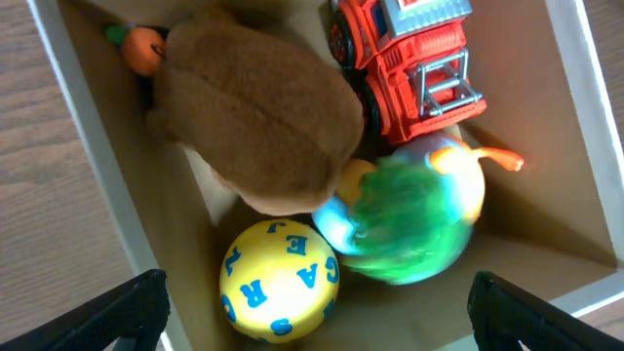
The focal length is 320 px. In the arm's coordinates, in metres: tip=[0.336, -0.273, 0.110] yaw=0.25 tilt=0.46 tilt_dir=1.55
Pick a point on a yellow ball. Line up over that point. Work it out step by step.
Yellow ball: pixel (280, 276)
Going straight down, the gripper lands at: (297, 243)
Gap right in the image ~ -0.009 m
Gap up in the image ~ -0.013 m
Image right, in the arm's axes = (cos(yaw), sin(yaw)) = (cos(0.25), sin(0.25)) = (0.969, 0.247)
Image up, in the arm's axes = (-sin(yaw), cos(yaw)) = (-0.247, 0.969)
Move = gap right * image right + gap up * image up = -0.009 * (0.969, 0.247) + (-0.013) * (-0.247, 0.969) = (-0.006, -0.015) m
Goal = tip + move = (0.336, -0.273) + (-0.006, -0.015) = (0.330, -0.288) m
Distance to move = sqrt((-0.006)**2 + (-0.015)**2) = 0.016 m
Already lined up (within 0.02 m)? 0.016 < 0.02, so yes
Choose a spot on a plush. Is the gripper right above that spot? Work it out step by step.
Plush: pixel (258, 106)
Going straight down, the gripper lands at: (297, 243)
Gap right in the image ~ -0.017 m
Gap up in the image ~ 0.060 m
Image right, in the arm's axes = (cos(yaw), sin(yaw)) = (cos(0.25), sin(0.25)) = (0.969, 0.247)
Image up, in the arm's axes = (-sin(yaw), cos(yaw)) = (-0.247, 0.969)
Move = gap right * image right + gap up * image up = -0.017 * (0.969, 0.247) + 0.060 * (-0.247, 0.969) = (-0.031, 0.054) m
Goal = tip + move = (0.336, -0.273) + (-0.031, 0.054) = (0.305, -0.219) m
Distance to move = sqrt((-0.031)**2 + 0.054**2) = 0.062 m
Lined up (within 0.02 m)? 0.062 >= 0.02, so no
